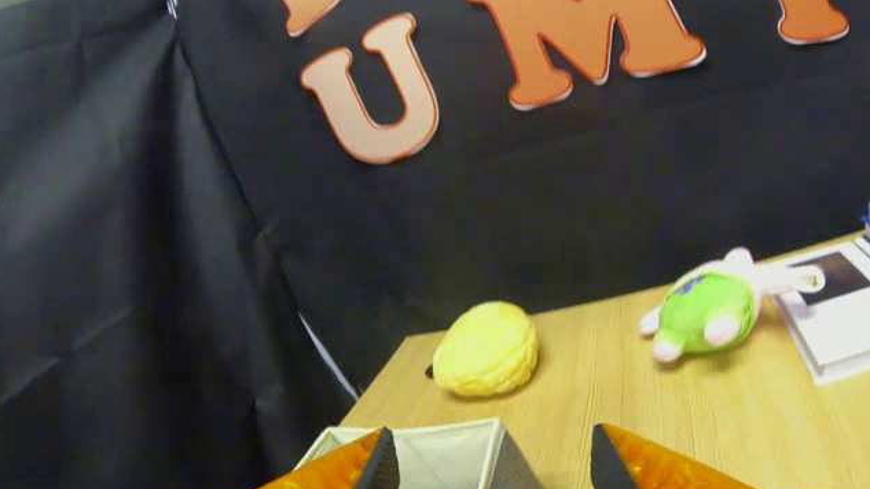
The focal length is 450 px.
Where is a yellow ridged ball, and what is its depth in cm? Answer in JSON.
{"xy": [485, 357], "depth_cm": 58.0}
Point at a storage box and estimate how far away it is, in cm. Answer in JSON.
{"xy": [461, 464], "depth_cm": 33.3}
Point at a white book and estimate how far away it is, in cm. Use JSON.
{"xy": [858, 323], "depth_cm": 37.7}
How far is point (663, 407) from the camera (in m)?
0.464
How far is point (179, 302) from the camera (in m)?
0.827
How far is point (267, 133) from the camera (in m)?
0.971
